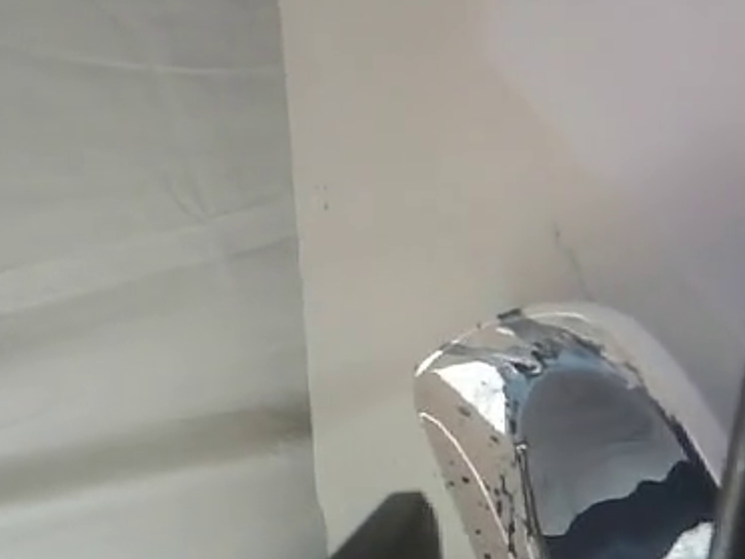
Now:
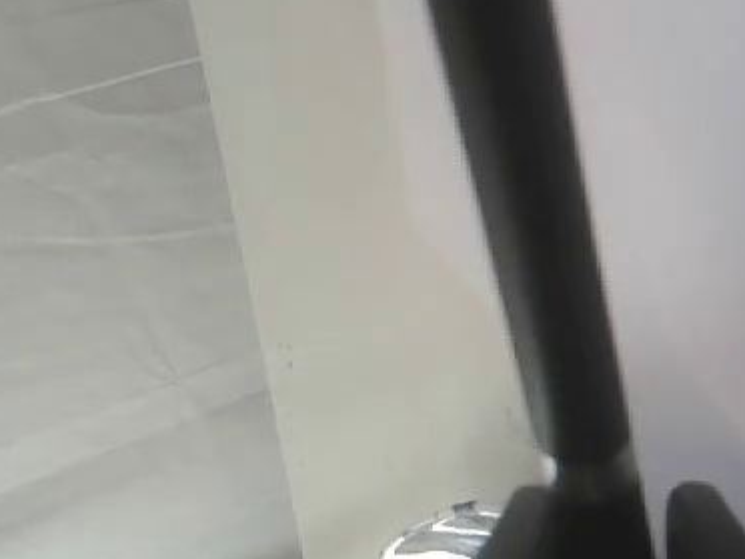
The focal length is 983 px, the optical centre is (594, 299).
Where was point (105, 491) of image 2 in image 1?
[124, 319]
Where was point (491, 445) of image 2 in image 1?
[534, 273]
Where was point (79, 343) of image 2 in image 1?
[114, 168]
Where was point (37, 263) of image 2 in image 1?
[82, 81]
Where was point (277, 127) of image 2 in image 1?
out of view
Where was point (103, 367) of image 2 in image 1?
[135, 196]
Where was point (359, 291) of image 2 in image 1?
[414, 126]
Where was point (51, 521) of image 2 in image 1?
[70, 342]
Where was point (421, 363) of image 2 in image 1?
[471, 196]
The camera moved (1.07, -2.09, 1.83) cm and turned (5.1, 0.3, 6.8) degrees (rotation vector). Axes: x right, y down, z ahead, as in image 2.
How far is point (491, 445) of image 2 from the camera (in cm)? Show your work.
In image 1: (534, 273)
Lens distortion: small
Without the rotation = (534, 273) rotated by (-5.1, -0.3, -6.8) degrees = (531, 368)
Parallax in y = 368 - 445 = -77 px
Pixels from centre = 368 - 299 = 69 px
Depth = (focal length * move down - pixels from centre * move ahead) / parallax = (983 * (-2.09) - 69 * 1.83) / (-77) = (-2054.47 - 126.27) / (-77) = -2180.74 / (-77) = 28.3 cm
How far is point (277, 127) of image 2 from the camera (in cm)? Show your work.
In image 1: out of view, so can't triangulate
Estimated depth ≈ 40.4 cm
